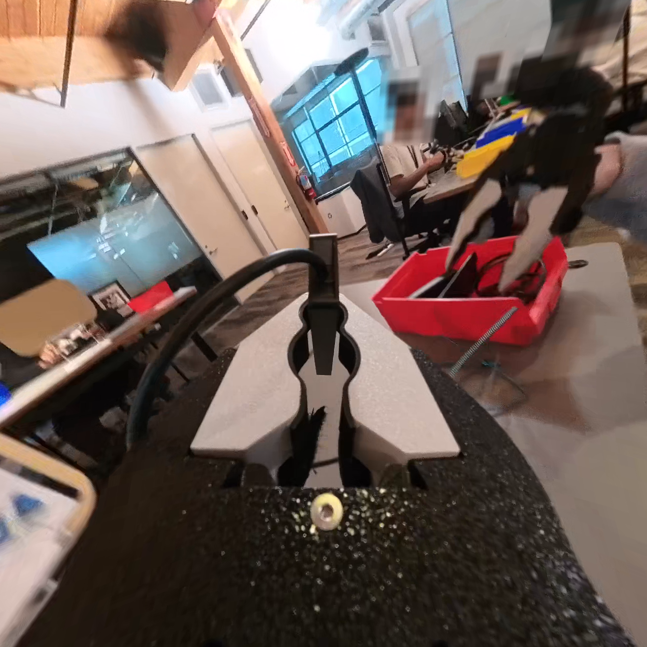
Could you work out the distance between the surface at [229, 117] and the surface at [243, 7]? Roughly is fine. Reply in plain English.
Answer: Best guess: 4 ft.
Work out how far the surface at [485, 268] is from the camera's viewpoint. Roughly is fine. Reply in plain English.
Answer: I'd say 2 ft.
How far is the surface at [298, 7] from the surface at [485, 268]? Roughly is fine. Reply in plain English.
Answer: They're about 17 ft apart.
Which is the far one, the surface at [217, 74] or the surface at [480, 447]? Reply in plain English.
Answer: The farther one is the surface at [217, 74].
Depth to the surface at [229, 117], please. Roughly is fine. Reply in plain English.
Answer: Looks like 14 ft.
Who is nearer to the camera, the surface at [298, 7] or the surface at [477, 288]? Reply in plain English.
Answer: Closer: the surface at [477, 288]
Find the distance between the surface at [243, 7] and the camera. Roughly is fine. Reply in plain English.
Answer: Roughly 12 ft.
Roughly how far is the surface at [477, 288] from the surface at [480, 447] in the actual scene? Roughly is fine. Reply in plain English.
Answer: About 2 ft.
